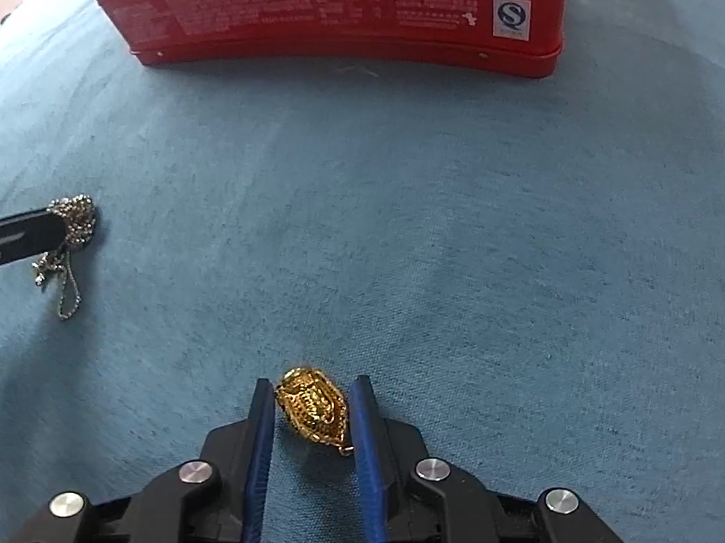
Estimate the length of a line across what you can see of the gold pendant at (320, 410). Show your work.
True size ≈ 1.8 cm
Edges: (298, 433), (341, 390)
Size in the image = √((341 − 298)² + (433 − 390)²) = 61 px
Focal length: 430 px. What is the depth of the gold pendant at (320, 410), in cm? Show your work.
Depth = focal length × true size ÷ size in the image = 430 × 1.8 ÷ 61 = 12.7 cm
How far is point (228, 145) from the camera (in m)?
0.180
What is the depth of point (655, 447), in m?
0.091
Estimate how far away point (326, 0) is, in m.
0.155
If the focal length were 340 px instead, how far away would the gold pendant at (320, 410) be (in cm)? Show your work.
Depth = focal length × true size ÷ size in the image = 340 × 1.8 ÷ 61 = 10.0 cm
